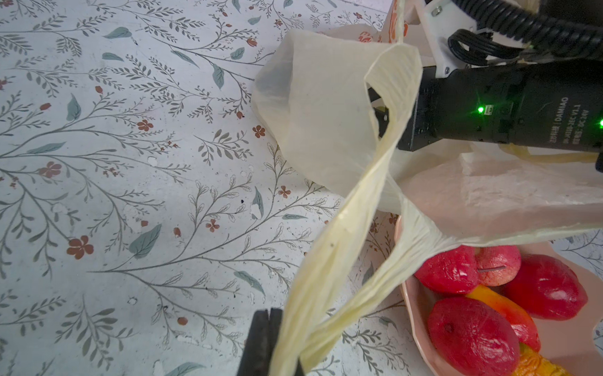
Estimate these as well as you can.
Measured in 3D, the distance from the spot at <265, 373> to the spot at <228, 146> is twenty-three centimetres.
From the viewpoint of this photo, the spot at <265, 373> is six centimetres away.
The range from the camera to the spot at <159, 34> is twenty-nine centimetres.
